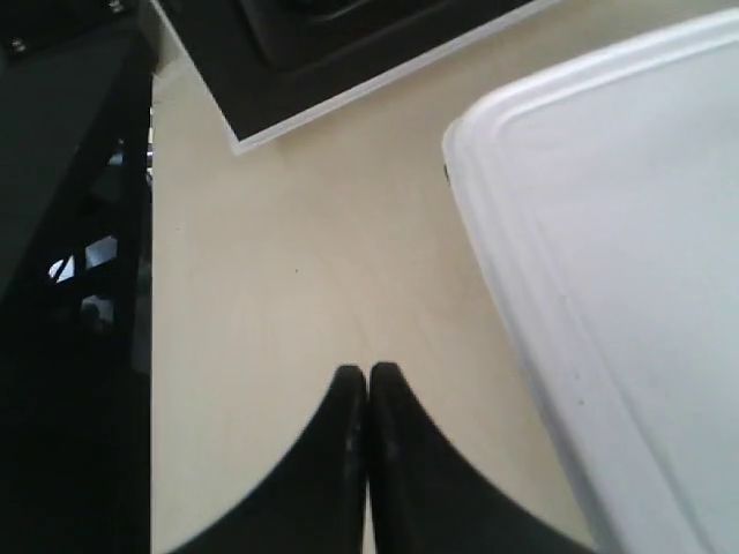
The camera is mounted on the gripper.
The distance from the camera to the surface at x=335, y=132 exceeds that to the surface at x=657, y=82 by 100 mm.
Relative to the camera, the surface at x=329, y=134 sits at a depth of 299 mm.
Measured from the camera, the surface at x=435, y=384 is 195 mm away.
The surface at x=319, y=125 lies at roughly 307 mm from the camera.
Of the two, the surface at x=300, y=463 and the surface at x=502, y=347, the farther is the surface at x=502, y=347.
